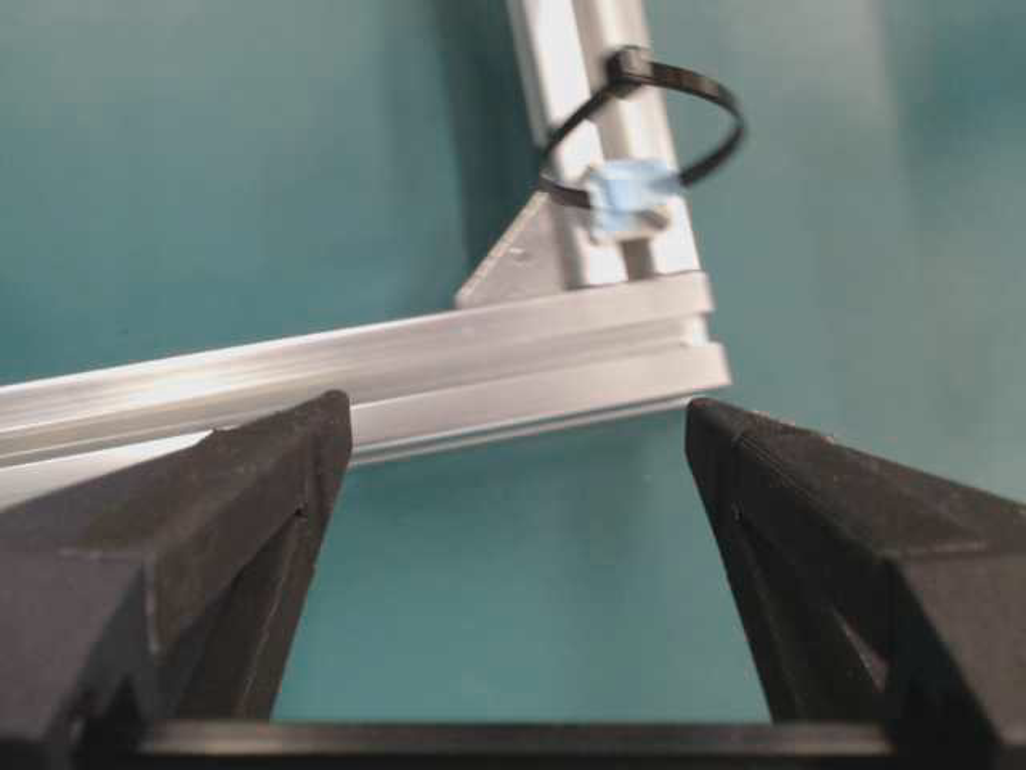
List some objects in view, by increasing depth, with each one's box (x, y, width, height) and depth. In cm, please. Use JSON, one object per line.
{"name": "black zip tie", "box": [540, 47, 205, 162], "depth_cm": 17.7}
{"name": "light blue plastic piece", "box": [584, 159, 99, 80], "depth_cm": 24.7}

